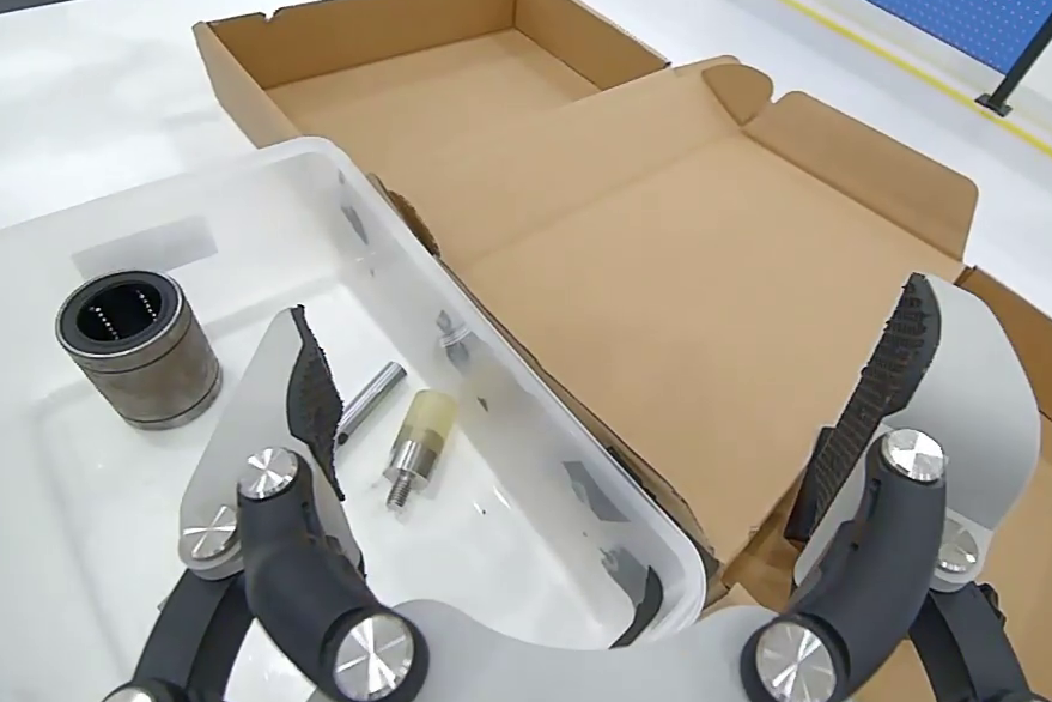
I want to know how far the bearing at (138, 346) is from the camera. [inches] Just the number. 10.1
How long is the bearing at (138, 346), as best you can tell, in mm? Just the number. 81
